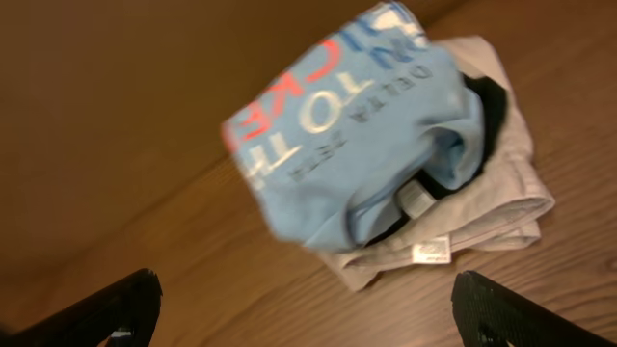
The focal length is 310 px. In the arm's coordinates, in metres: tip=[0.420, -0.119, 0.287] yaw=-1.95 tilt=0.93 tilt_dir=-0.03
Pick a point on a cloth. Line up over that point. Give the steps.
Cloth: pixel (364, 117)
Spot straight below the gripper: (420, 306)
Offset right in the image ≈ -0.004 m
Offset up in the image ≈ 0.139 m
Image right, in the arm's axes = (cos(yaw), sin(yaw)) = (cos(-1.95), sin(-1.95)) = (-0.370, -0.929)
Image up, in the arm's axes = (-sin(yaw), cos(yaw)) = (0.929, -0.370)
Move = offset right · image right + offset up · image up = -0.004 · (-0.370, -0.929) + 0.139 · (0.929, -0.370) = (0.131, -0.048) m
Goal = tip + move = (0.420, -0.119) + (0.131, -0.048) = (0.551, -0.167) m
Distance to move = √(0.131² + (-0.048)²) = 0.140 m
Lined up before moving (within 0.02 m)? 0.140 ≥ 0.02, so no
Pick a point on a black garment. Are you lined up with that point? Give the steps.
Black garment: pixel (485, 87)
Spot straight below the gripper: (420, 306)
Offset right in the image ≈ 0.098 m
Offset up in the image ≈ 0.190 m
Image right, in the arm's axes = (cos(yaw), sin(yaw)) = (cos(-1.95), sin(-1.95)) = (-0.370, -0.929)
Image up, in the arm's axes = (-sin(yaw), cos(yaw)) = (0.929, -0.370)
Move = offset right · image right + offset up · image up = 0.098 · (-0.370, -0.929) + 0.190 · (0.929, -0.370) = (0.140, -0.161) m
Goal = tip + move = (0.420, -0.119) + (0.140, -0.161) = (0.560, -0.280) m
Distance to move = √(0.140² + (-0.161)²) = 0.213 m
Lined up (within 0.02 m)? 0.213 ≥ 0.02, so no
